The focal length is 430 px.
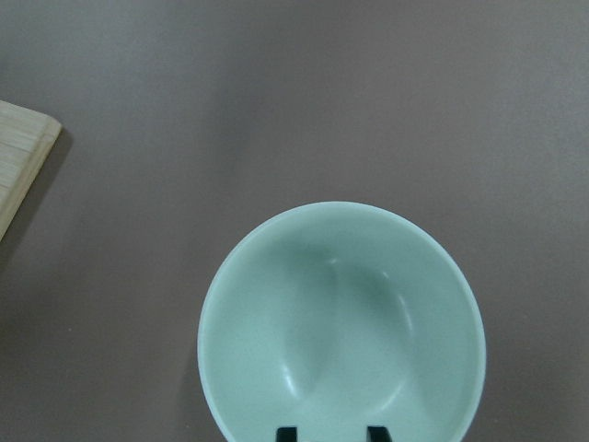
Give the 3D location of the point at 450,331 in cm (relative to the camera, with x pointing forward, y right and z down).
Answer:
(20.4, 7.4, 5.4)

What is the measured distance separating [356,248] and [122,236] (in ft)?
0.57

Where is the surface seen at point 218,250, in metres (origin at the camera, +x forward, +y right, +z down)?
(0.286, -0.052, 0.021)

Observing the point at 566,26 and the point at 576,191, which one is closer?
the point at 576,191

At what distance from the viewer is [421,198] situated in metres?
0.27

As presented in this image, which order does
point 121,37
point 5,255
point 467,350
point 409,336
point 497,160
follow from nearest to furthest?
point 467,350 → point 409,336 → point 497,160 → point 5,255 → point 121,37

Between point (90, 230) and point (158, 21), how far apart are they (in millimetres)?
184

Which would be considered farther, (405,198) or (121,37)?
(121,37)

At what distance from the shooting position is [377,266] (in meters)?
0.24

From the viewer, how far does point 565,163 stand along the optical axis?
0.835 feet

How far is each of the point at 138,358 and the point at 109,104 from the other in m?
0.20

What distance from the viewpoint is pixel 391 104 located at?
11.41 inches

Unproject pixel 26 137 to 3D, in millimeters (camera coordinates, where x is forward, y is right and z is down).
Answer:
(336, -213, -65)

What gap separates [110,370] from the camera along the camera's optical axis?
0.28m

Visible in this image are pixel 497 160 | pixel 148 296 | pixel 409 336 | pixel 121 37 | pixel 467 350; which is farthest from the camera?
pixel 121 37

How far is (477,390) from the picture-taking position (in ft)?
0.59

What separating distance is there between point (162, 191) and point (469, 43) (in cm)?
23.8

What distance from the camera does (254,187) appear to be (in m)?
0.29

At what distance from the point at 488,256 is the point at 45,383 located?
0.30 meters

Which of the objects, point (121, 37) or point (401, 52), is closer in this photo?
point (401, 52)

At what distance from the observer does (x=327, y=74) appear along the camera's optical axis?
308 mm

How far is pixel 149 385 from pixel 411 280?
0.577ft

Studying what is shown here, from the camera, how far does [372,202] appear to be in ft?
0.90
